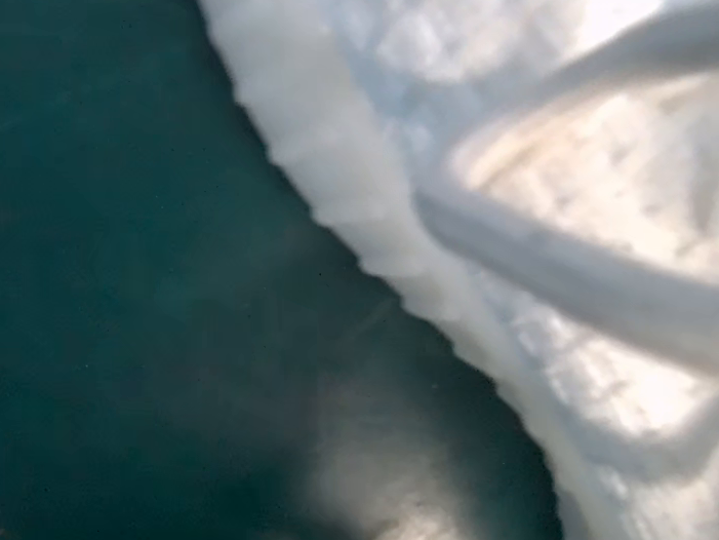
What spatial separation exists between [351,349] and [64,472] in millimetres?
43

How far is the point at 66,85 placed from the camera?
0.306 feet

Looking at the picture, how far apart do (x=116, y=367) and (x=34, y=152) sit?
0.092 ft

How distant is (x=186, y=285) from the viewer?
99mm

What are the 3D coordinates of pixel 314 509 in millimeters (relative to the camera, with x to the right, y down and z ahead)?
(-7, 35, 106)

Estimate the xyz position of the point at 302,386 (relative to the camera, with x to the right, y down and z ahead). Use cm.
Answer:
(-0.8, 1.7, 10.4)

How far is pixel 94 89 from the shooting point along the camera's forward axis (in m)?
0.09

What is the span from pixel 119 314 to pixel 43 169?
0.02m

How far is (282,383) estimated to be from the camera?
0.10m

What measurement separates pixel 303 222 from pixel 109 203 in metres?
0.03

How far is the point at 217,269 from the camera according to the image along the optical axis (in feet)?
0.33

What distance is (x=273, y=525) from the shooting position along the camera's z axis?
0.341ft

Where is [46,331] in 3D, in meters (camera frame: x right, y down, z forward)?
(-0.041, 0.008, 0.094)

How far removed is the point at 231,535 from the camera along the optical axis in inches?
4.02

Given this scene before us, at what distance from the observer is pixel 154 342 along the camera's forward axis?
9.8cm

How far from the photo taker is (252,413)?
10.2 centimetres
